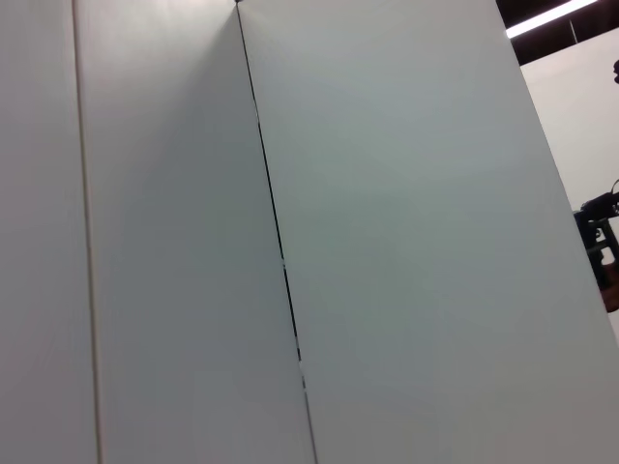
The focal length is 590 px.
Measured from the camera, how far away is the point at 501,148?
2.642 ft

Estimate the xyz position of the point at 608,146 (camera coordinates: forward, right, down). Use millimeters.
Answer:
(3370, 1732, -500)

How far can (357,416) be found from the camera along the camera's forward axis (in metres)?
0.785

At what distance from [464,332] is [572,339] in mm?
125

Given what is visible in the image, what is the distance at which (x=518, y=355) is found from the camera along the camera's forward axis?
73.6 cm

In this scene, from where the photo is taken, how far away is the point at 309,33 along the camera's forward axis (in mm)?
947

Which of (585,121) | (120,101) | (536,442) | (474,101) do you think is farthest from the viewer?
(585,121)

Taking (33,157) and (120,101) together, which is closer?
(33,157)

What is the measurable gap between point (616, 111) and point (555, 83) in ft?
1.296

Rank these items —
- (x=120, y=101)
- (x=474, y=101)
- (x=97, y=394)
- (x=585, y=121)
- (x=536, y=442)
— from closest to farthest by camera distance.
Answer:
(x=97, y=394), (x=120, y=101), (x=536, y=442), (x=474, y=101), (x=585, y=121)

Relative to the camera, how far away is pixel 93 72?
57.3 centimetres

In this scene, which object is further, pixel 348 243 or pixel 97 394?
pixel 348 243

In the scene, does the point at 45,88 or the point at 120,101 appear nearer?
the point at 45,88

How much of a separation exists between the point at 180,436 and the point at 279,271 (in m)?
0.340

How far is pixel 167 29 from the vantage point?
74.6cm

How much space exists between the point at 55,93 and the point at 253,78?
1.592 ft

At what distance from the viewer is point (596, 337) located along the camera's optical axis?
712 mm

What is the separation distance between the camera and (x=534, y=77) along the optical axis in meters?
3.686

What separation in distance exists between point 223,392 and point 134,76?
0.350 metres

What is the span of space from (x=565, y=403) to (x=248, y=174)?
0.501 meters

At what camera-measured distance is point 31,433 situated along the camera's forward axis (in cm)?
38.9

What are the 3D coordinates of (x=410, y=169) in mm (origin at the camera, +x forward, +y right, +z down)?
(840, 154, -93)

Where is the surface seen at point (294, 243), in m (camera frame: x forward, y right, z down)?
(0.870, -0.012, 0.013)
